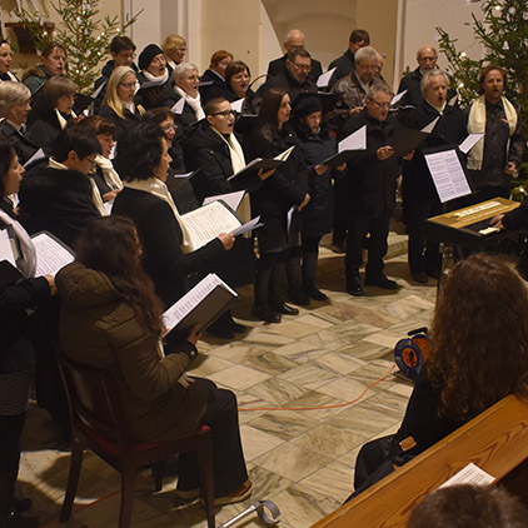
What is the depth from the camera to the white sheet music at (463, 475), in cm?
259.4
